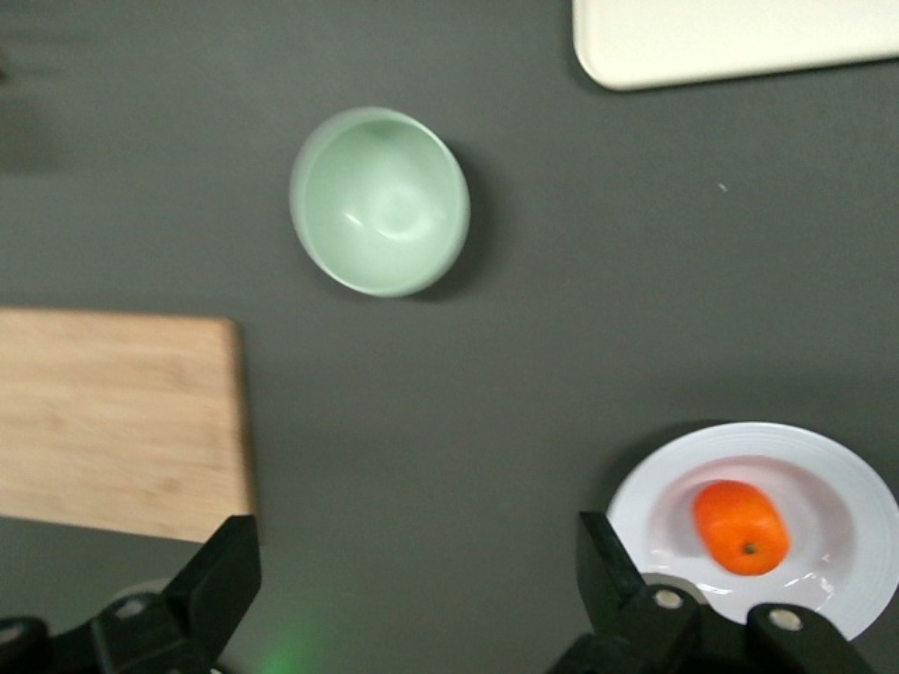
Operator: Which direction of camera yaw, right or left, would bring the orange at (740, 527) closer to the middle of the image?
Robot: right
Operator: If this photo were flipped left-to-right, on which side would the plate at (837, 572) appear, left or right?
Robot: left
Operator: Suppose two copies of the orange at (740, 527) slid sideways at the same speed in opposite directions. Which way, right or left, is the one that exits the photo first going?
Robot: right
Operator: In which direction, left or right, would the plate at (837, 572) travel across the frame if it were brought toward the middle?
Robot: left
